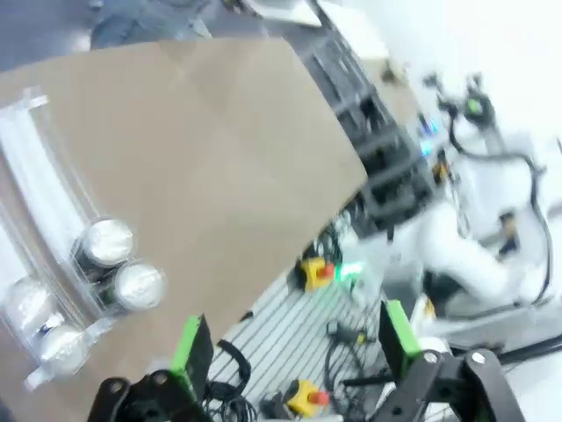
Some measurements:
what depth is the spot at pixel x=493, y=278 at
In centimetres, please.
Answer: ~72.1 cm
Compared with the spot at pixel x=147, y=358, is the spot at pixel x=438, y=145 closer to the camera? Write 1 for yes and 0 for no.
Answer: 0
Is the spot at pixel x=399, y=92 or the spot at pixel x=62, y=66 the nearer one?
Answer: the spot at pixel x=62, y=66
